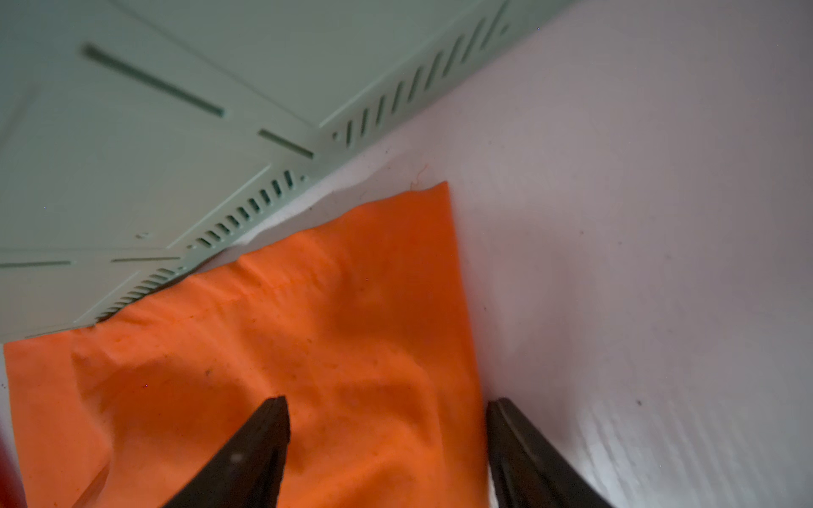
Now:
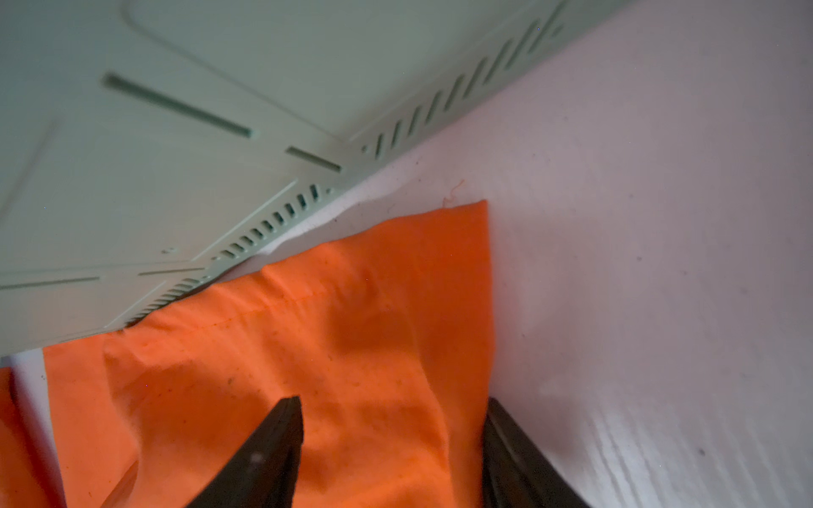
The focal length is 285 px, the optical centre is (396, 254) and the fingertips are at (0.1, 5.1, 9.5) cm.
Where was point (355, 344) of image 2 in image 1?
[332, 327]
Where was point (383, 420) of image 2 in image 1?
[359, 399]
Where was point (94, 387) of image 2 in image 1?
[61, 390]
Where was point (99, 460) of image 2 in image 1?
[66, 467]
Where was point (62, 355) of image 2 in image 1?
[26, 358]
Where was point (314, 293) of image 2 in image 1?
[291, 280]
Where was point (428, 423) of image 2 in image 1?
[404, 400]
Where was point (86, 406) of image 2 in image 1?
[52, 411]
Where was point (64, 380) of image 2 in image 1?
[28, 385]
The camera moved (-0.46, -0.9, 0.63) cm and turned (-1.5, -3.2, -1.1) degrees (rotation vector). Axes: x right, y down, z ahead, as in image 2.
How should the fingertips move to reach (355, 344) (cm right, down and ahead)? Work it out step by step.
Same point in image 1: (332, 327)
Lens distortion: small, but non-square pixels can throw off triangulation
Estimated depth ≈ 11.0 cm
Right of the camera ≈ -1.6 cm
Down from the camera ≈ 3.2 cm
Offset = (right, down, depth) - fingertips = (-1.6, 3.2, 11.0) - (0.1, 5.1, 9.5) = (-1.7, -1.9, 1.5) cm
Between the fingers? no
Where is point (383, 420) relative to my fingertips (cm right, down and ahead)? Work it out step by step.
Same point in image 1: (359, 399)
Lens distortion: small
Without the rotation = (359, 399) rotated by (1.5, 3.2, 1.1) degrees = (373, 388)
Shift in y = 388 - 420 = -32 px
Pixels from centre = 388 - 254 = 134 px
Depth = (focal length * move down - pixels from centre * move ahead) / shift = (285 * (-0.9) - 134 * 0.63) / (-32) = (-256.5 - 84.42) / (-32) = -340.92 / (-32) = 10.7 cm
Right of the camera ≈ -0.5 cm
Down from the camera ≈ 5.9 cm
Offset = (right, down, depth) - fingertips = (-0.5, 5.9, 10.7) - (0.1, 5.1, 9.5) = (-0.6, 0.8, 1.2) cm
Between the fingers? maybe
